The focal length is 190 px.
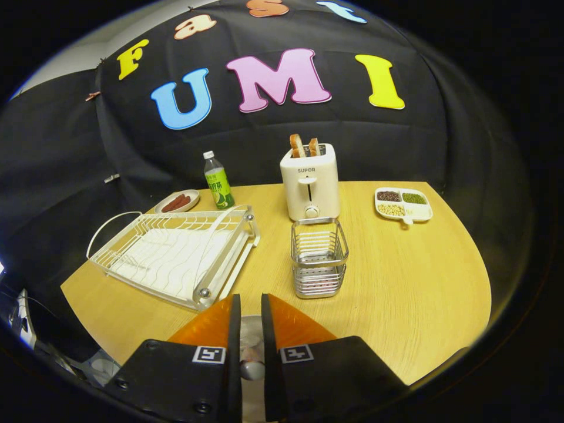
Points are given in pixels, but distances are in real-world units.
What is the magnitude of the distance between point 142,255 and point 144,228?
151 millimetres

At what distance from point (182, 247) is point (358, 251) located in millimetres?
406

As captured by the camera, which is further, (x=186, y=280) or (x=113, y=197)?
(x=113, y=197)

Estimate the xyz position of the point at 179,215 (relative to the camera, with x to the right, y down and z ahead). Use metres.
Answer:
(-0.268, 0.011, 0.455)

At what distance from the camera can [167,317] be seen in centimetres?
24.2

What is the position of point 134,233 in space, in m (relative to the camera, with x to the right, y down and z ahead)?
(-0.500, 0.083, 0.516)

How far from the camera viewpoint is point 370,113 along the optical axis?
1.889 feet

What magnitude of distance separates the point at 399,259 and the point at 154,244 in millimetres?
602

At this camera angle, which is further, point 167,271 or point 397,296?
point 167,271

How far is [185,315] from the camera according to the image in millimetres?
248

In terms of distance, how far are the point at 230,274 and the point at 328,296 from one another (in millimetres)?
182

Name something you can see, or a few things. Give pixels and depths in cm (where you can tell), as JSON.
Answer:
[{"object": "dish rack", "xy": [177, 252], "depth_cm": 41.0}, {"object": "toaster", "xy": [310, 182], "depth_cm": 37.5}, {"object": "round pale wooden desk", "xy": [400, 282], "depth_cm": 24.7}, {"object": "basket", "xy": [318, 258]}]

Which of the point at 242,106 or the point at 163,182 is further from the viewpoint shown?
the point at 163,182

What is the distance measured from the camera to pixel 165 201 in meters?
0.713

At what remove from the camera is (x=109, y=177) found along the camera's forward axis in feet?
2.492

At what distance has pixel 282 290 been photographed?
28.5 centimetres

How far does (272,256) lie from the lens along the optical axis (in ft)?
1.211

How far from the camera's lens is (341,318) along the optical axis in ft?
0.716
